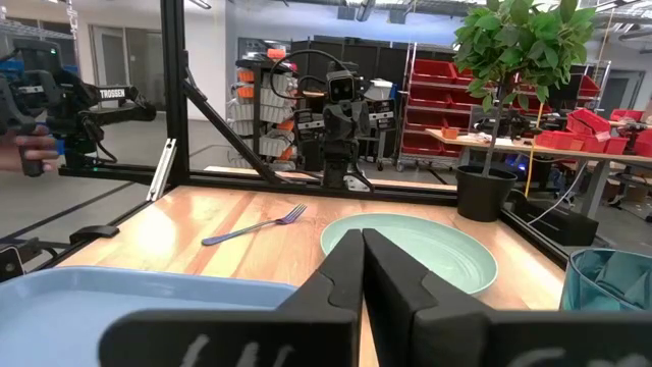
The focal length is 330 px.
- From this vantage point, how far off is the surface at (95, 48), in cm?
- Looks like 460.2 cm.
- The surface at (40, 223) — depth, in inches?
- 95.1 in from the camera.
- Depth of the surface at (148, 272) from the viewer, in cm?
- Somewhere near 38.2 cm.
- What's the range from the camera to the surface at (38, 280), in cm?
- Depth: 36.0 cm.
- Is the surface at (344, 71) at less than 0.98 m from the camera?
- Yes
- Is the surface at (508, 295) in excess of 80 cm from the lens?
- No
